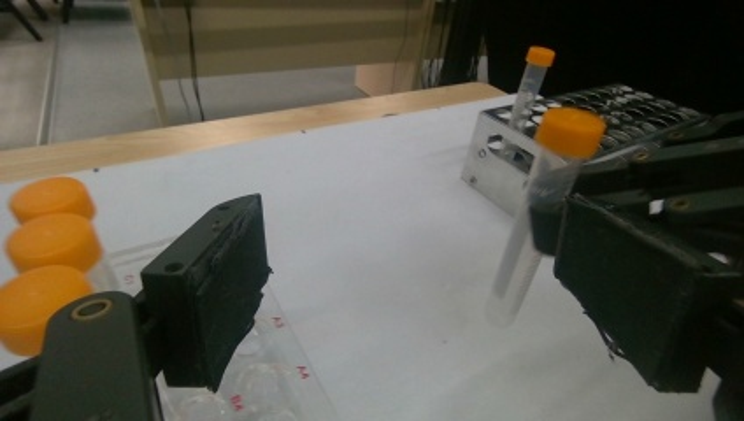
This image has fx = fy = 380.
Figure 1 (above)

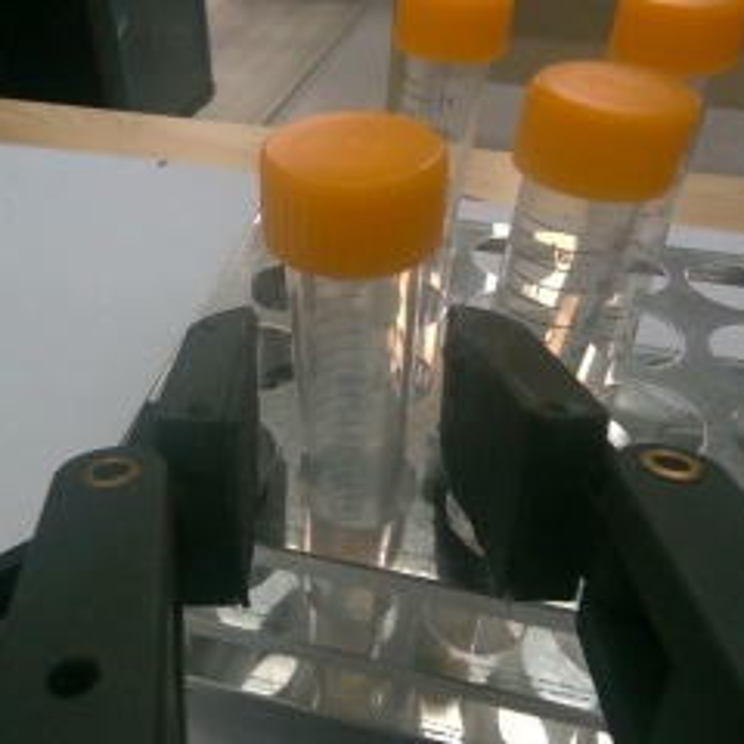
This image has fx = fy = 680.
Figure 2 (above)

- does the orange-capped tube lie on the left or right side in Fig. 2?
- Right
